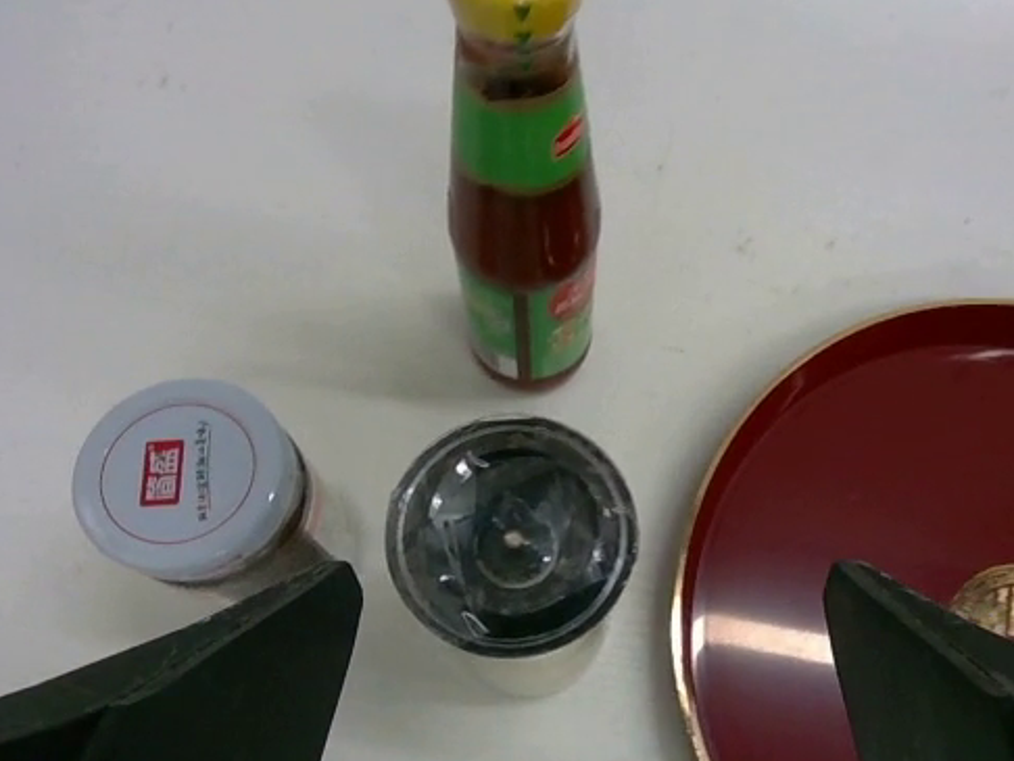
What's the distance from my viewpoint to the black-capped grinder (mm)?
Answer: about 202 millimetres
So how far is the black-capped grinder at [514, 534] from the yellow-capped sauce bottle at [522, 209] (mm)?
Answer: about 106 millimetres
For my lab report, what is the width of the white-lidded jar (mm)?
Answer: about 61 millimetres
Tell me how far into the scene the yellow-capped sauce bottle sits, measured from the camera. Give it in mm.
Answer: about 247 millimetres
